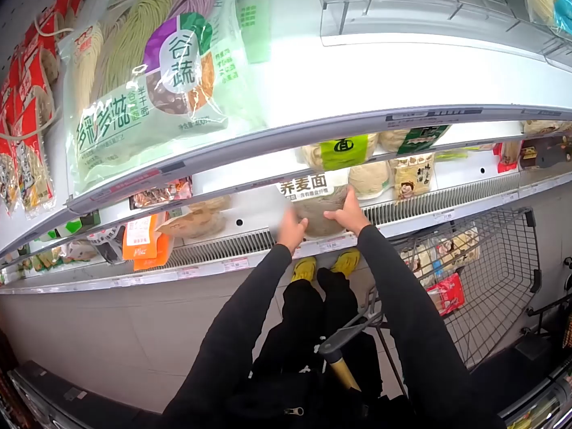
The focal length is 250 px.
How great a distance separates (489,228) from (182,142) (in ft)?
3.496

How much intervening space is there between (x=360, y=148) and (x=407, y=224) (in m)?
0.560

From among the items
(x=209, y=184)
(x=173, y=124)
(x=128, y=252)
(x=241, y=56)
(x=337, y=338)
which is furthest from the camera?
(x=128, y=252)

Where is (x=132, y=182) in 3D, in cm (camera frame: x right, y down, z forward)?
(-13.9, -2.7, 19.2)

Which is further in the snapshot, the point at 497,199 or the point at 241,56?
the point at 497,199

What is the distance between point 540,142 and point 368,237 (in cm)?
86.5

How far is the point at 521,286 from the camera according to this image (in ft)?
2.048

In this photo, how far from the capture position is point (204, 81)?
0.161m

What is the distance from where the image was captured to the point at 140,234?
28.97 inches

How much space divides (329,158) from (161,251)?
0.615 meters

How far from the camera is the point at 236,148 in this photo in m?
0.187

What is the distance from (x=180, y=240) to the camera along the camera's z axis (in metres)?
0.886

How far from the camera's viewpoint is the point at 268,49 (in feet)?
0.553

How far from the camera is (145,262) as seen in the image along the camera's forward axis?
0.738 meters

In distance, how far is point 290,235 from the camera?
0.562 metres

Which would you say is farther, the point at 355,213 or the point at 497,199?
the point at 497,199

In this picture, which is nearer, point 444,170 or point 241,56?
point 241,56

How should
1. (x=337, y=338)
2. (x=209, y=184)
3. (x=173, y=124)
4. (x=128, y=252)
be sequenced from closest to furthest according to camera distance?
(x=173, y=124)
(x=337, y=338)
(x=209, y=184)
(x=128, y=252)

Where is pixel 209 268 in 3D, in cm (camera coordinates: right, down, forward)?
(-29.6, 20.4, 90.4)

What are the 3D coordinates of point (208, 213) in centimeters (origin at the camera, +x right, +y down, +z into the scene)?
(-22.2, -0.3, 68.7)

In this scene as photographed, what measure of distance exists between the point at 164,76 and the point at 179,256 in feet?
2.986

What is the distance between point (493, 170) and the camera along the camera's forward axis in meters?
0.748

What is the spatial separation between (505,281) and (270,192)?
1.075 metres
